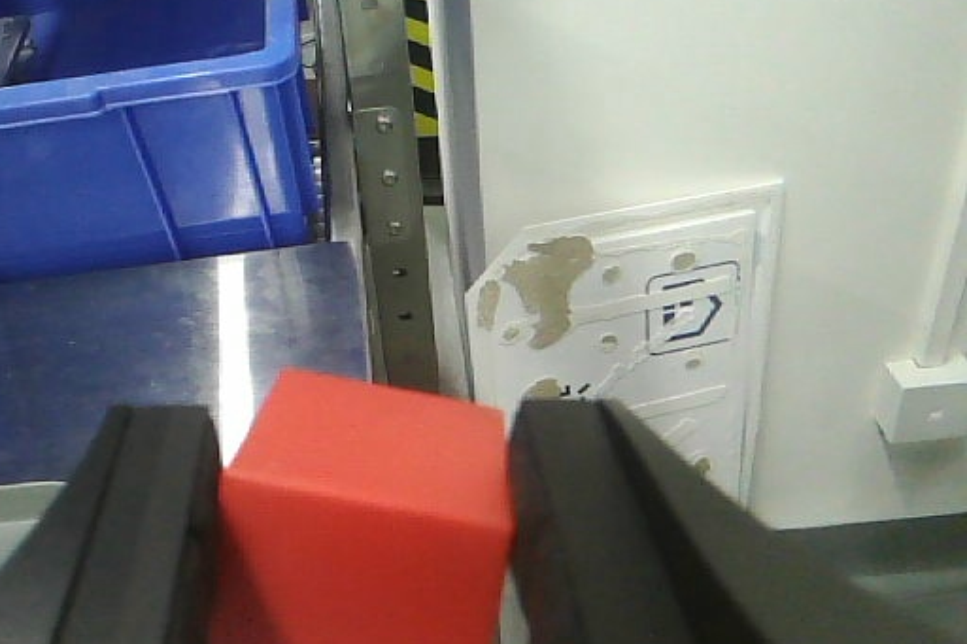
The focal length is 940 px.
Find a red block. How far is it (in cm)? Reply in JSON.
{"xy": [369, 518], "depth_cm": 9.3}
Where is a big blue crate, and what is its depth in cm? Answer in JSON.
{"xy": [150, 144], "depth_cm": 57.6}
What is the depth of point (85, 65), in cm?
88.2
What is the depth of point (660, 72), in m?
0.79
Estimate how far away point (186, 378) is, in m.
0.53
